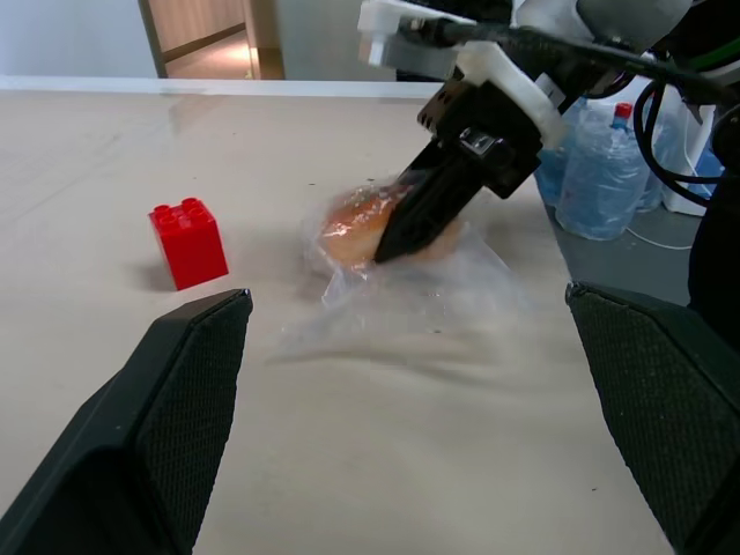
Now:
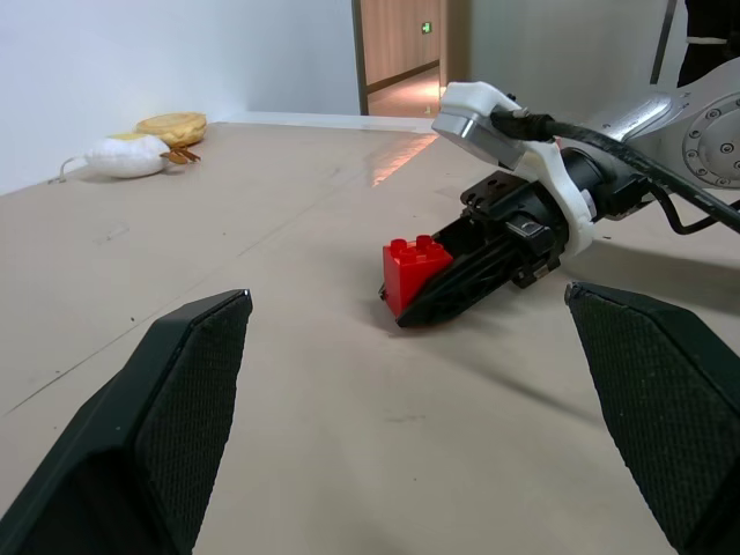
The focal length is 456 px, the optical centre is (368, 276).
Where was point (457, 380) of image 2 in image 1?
hidden
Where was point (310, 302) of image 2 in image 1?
[82, 271]
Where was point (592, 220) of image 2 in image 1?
moved
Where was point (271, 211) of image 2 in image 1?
[36, 185]
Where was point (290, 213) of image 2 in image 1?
[61, 185]
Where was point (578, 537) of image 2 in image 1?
[325, 418]
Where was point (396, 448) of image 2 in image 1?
hidden
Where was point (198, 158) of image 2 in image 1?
out of view
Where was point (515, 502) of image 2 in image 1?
[275, 405]
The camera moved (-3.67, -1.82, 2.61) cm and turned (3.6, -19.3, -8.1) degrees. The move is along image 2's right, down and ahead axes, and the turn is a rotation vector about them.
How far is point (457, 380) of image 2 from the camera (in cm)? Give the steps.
In image 1: hidden, so can't triangulate
Depth by eye ≈ 22.2 cm
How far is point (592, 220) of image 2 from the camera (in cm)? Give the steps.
In image 1: it moved, so can't triangulate
Depth by eye ≈ 25.2 cm
